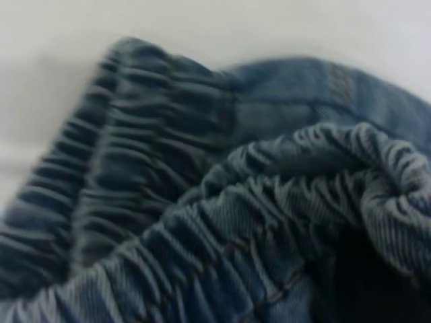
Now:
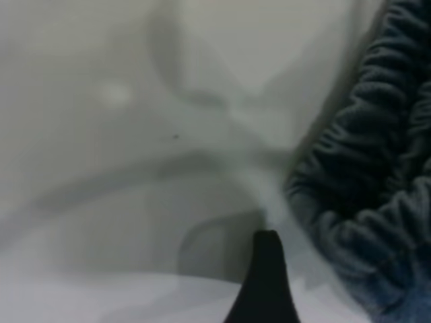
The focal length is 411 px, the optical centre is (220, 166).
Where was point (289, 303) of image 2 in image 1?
on the gripper
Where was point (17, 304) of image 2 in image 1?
out of view
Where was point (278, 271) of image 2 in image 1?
on the gripper
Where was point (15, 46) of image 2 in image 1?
out of view
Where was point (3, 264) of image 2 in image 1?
out of view
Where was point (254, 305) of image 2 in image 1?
on the gripper
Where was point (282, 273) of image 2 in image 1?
on the gripper
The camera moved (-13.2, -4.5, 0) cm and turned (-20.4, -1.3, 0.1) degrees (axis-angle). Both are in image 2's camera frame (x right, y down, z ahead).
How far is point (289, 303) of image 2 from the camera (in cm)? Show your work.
In image 1: it moves with the camera, so can't triangulate
Estimated depth ≈ 8.8 cm
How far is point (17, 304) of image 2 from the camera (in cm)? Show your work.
In image 1: out of view, so can't triangulate
Estimated depth ≈ 11.0 cm
